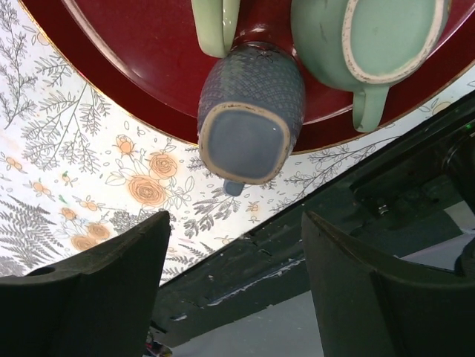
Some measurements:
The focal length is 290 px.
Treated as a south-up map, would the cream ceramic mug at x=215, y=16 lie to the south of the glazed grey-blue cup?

yes

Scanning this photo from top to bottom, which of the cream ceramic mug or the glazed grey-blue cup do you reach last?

the glazed grey-blue cup

